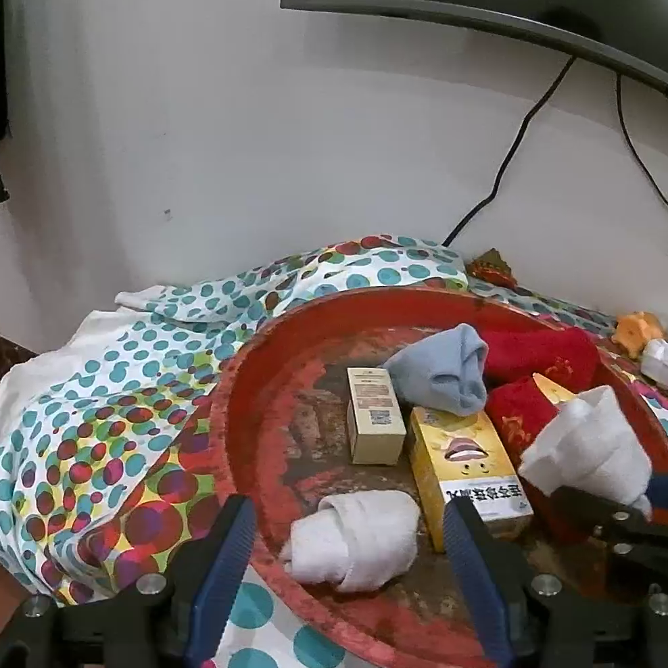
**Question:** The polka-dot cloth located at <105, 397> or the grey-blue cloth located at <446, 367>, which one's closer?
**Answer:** the grey-blue cloth

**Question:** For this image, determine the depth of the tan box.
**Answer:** roughly 24.7 centimeters

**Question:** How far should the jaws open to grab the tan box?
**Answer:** roughly 3.3 centimeters

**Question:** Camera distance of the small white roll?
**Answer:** roughly 17.6 centimeters

